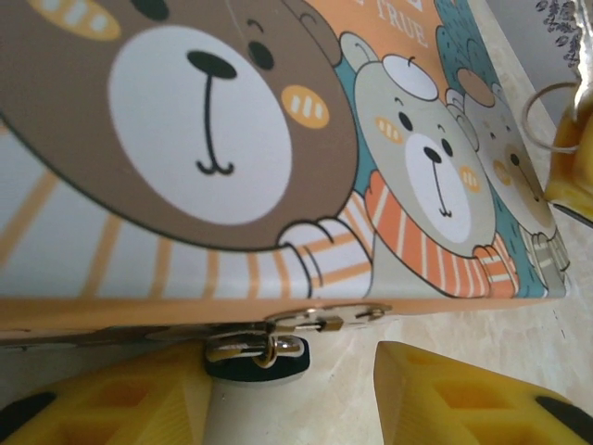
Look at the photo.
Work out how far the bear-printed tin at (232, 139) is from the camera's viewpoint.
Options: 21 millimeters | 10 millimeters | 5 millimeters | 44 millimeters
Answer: 44 millimeters
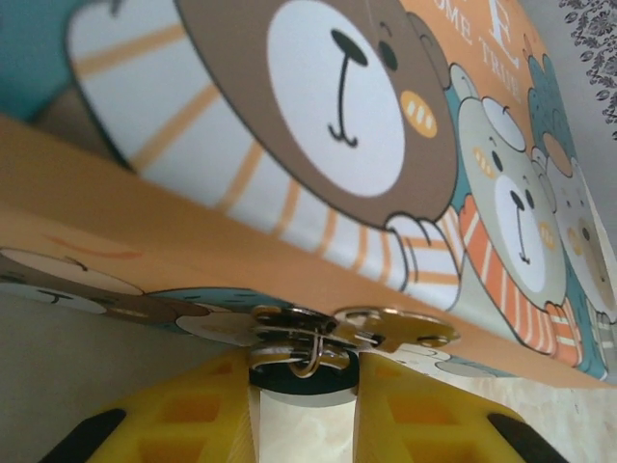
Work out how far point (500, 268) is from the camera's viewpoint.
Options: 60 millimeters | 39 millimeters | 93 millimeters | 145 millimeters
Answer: 60 millimeters
